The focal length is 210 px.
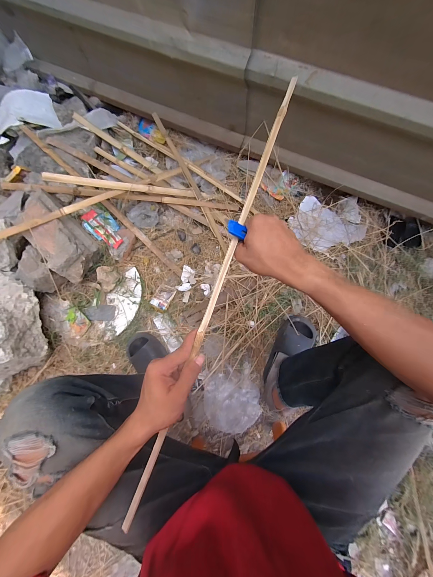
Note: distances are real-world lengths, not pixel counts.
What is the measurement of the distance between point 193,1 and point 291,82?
49.9 cm

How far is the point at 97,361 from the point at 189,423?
1.315 ft

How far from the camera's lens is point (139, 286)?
82.4 centimetres

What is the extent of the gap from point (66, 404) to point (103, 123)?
112.2cm

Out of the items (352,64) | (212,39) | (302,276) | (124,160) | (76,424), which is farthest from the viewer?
(124,160)

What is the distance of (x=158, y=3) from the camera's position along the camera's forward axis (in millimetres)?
595

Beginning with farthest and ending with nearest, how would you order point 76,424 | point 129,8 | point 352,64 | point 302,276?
1. point 129,8
2. point 352,64
3. point 76,424
4. point 302,276

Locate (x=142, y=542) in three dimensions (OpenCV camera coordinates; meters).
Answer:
(-0.125, 0.427, 0.356)

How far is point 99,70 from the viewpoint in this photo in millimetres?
901

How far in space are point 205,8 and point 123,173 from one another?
1.799 feet

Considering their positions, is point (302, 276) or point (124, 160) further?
point (124, 160)

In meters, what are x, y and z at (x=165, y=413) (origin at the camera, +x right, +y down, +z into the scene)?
(-0.069, 0.169, 0.287)

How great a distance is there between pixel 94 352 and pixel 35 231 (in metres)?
0.46

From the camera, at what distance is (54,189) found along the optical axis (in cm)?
81.1

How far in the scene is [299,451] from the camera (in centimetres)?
39.2

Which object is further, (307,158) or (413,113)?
(307,158)

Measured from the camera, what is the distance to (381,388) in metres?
0.31

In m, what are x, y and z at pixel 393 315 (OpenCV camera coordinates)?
(0.211, 0.032, 0.253)

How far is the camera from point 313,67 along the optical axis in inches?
22.48

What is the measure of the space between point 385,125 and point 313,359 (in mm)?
747

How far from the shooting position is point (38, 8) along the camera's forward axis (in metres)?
0.77

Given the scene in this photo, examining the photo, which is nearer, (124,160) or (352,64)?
(352,64)

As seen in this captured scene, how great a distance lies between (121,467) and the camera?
0.942 ft
